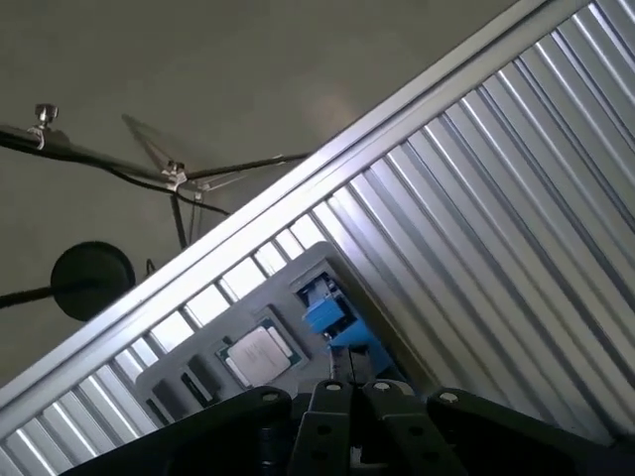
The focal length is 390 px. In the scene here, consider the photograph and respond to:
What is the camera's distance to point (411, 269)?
1.119ft

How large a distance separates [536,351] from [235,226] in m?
0.285

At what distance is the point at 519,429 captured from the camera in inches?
3.91

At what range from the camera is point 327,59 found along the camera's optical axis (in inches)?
45.17

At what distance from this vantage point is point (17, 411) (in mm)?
348

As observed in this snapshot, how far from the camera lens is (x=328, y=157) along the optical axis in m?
0.340

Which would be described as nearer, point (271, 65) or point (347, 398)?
point (347, 398)

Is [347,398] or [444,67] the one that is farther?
[444,67]

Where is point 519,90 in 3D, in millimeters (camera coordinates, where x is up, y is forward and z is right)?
(133, 338, 176)

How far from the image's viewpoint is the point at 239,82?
1.148m

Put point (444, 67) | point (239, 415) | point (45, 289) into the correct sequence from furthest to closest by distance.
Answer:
point (45, 289)
point (444, 67)
point (239, 415)

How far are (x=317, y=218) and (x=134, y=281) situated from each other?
38.55 inches

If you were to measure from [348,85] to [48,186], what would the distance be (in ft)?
3.095

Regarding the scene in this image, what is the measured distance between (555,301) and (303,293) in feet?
0.725

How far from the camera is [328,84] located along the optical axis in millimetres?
1148

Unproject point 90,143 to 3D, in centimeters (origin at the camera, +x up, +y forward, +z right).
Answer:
(29.7, 115.3, -66.9)

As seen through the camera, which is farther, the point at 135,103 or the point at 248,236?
the point at 135,103

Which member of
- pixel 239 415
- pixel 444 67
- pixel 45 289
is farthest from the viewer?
pixel 45 289

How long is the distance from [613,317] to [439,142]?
0.218 meters

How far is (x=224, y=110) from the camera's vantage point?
1.149 meters

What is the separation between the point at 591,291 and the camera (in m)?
0.341

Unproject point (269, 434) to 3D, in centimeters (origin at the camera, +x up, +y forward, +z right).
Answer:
(-5.4, 11.0, -1.3)

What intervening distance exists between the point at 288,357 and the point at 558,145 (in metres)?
0.295
